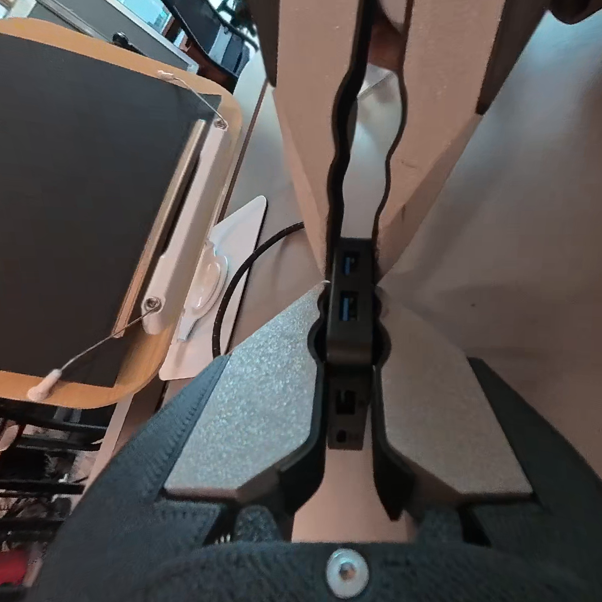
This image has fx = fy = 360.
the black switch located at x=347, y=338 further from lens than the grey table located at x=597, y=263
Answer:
No
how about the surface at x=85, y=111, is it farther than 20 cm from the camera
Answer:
Yes
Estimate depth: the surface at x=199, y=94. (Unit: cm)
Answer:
38.0
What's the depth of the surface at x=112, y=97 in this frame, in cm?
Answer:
36.3
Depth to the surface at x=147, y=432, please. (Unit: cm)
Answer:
7.8
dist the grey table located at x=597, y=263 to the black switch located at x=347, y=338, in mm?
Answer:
125
